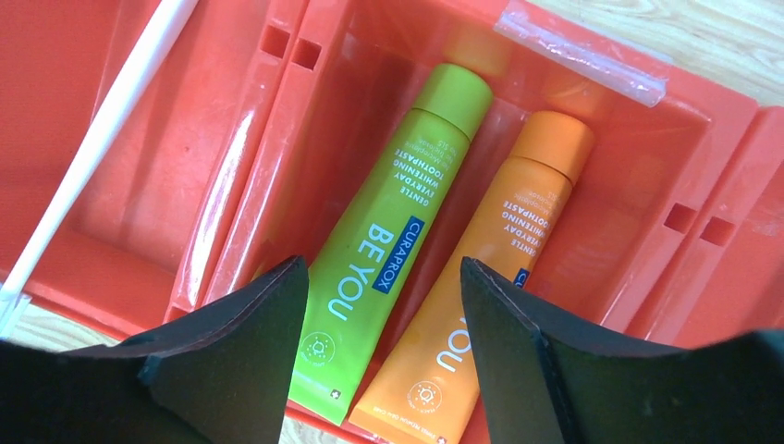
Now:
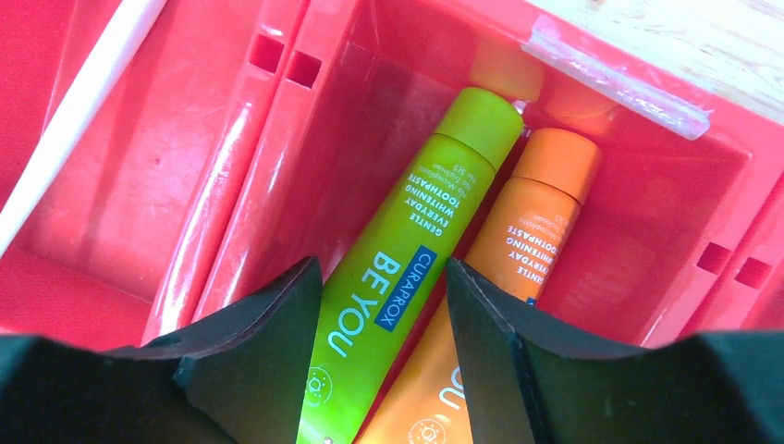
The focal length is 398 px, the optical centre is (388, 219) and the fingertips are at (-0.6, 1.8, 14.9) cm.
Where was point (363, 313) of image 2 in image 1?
[362, 280]
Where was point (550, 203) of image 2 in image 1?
[543, 181]
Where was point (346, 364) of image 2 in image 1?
[347, 327]
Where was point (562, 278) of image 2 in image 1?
[554, 251]
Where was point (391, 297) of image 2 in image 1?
[386, 264]
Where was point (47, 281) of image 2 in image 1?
[94, 257]
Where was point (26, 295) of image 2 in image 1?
[76, 268]
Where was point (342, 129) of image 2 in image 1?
[349, 114]
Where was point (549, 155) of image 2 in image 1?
[543, 136]
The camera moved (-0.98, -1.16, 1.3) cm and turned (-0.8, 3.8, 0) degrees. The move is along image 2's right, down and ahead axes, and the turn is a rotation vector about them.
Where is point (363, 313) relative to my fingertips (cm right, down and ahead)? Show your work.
Match in image 1: (362, 280)
Lens distortion: small
Without the rotation = (362, 280) rotated by (0.8, -3.8, 0) degrees = (335, 275)
Parallax in y = 275 - 313 = -38 px
Pixels from centre = 275 - 219 = 56 px
Depth = (focal length × move down - pixels from centre × move ahead) / parallax = (398 × (-1.16) - 56 × 1.3) / (-38) = (-461.68 - 72.8) / (-38) = -534.48 / (-38) = 14.1 cm
Right of the camera = (x - centre x) × depth / focal length = (363 - 388) × 14.1 / 398 = -0.9 cm
Down from the camera = (y - centre y) × depth / focal length = (313 - 219) × 14.1 / 398 = 3.3 cm
From the fingertips = (right, down, depth) - fingertips = (-0.9, 3.3, 14.1) - (-0.6, 1.8, 14.9) = (-0.3, 1.5, -0.8) cm
Between the fingers? yes
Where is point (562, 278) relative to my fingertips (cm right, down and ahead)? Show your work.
Match in image 1: (554, 251)
Lens distortion: small
Without the rotation = (554, 251) rotated by (0.8, -3.8, 0) degrees = (524, 245)
Parallax in x = 524 - 562 = -38 px
Pixels from centre = 524 - 388 = 136 px
Depth = (focal length × move right - pixels from centre × move ahead) / parallax = (398 × (-0.98) - 136 × 1.3) / (-38) = (-390.04 - 176.8) / (-38) = -566.84 / (-38) = 14.9 cm
Right of the camera = (x - centre x) × depth / focal length = (562 - 388) × 14.9 / 398 = 6.5 cm
Down from the camera = (y - centre y) × depth / focal length = (278 - 219) × 14.9 / 398 = 2.2 cm
From the fingertips = (right, down, depth) - fingertips = (6.5, 2.2, 14.9) - (-0.6, 1.8, 14.9) = (7.1, 0.4, 0.0) cm
Between the fingers? no
